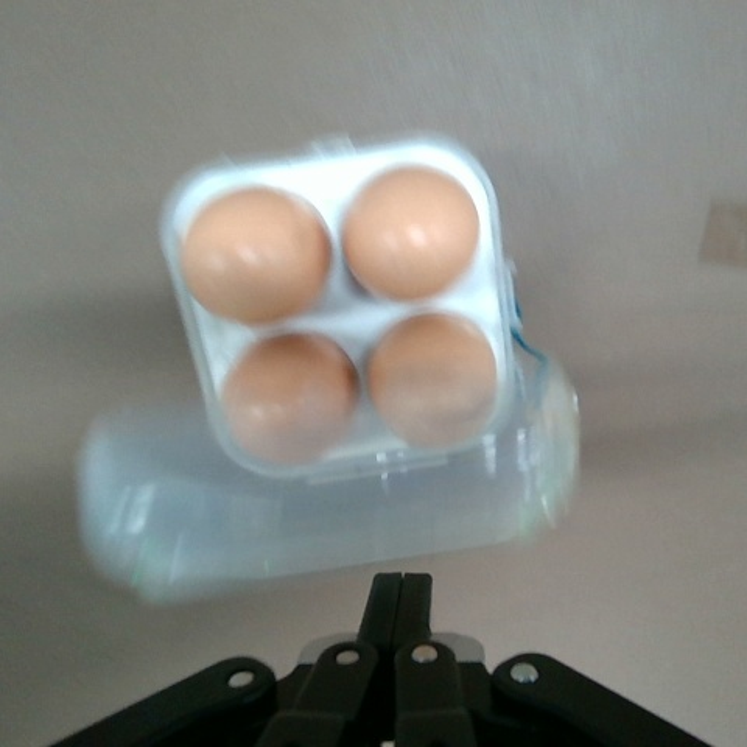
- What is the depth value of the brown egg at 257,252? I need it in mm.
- Depth: 175 mm.
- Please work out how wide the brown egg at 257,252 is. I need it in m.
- About 0.045 m, judging by the image.
